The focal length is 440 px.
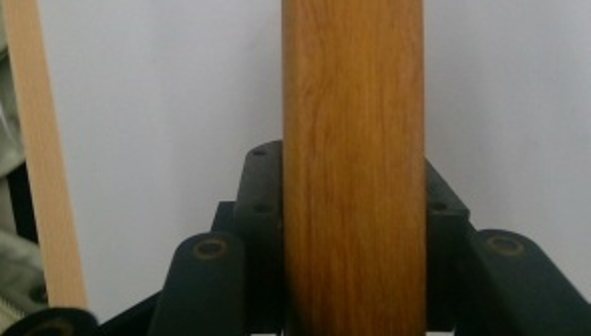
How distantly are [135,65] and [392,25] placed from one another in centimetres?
19.2

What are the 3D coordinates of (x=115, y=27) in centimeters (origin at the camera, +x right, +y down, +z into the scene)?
(-9.7, -7.6, 23.0)

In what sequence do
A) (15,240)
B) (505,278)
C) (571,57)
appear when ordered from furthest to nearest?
(15,240) > (571,57) > (505,278)

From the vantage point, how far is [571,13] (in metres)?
0.216

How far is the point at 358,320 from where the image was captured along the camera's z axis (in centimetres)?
7.1

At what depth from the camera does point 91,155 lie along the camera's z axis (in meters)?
0.232

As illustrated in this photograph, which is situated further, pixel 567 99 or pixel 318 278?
pixel 567 99

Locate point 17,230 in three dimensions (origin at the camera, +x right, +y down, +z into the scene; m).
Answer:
(-0.181, 0.040, 0.284)

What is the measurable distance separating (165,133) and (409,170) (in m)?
0.182

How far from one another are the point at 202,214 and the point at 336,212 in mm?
169

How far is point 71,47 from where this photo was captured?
23.2 centimetres

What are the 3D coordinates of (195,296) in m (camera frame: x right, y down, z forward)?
(-0.014, 0.018, 0.062)

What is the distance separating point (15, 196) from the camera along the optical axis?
0.288m

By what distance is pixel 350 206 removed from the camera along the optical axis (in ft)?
0.232

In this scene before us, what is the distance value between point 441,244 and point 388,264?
0.014 metres

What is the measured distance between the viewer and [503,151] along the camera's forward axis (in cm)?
22.0

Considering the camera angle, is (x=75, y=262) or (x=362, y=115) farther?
(x=75, y=262)

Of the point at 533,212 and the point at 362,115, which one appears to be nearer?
the point at 362,115

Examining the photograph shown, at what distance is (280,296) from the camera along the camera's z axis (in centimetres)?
7.9

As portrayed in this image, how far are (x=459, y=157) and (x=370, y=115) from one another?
167mm

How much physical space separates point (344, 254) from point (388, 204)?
0.42 inches

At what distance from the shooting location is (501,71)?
0.717ft

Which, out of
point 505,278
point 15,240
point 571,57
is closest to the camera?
point 505,278
